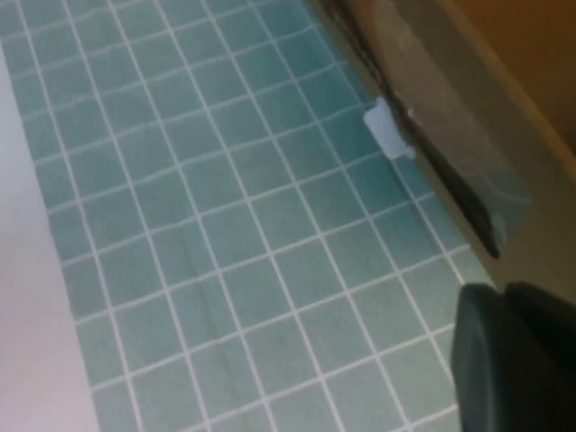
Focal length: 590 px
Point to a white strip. (12, 269)
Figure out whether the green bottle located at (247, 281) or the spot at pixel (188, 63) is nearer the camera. not in frame
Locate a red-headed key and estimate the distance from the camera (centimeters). not in this picture
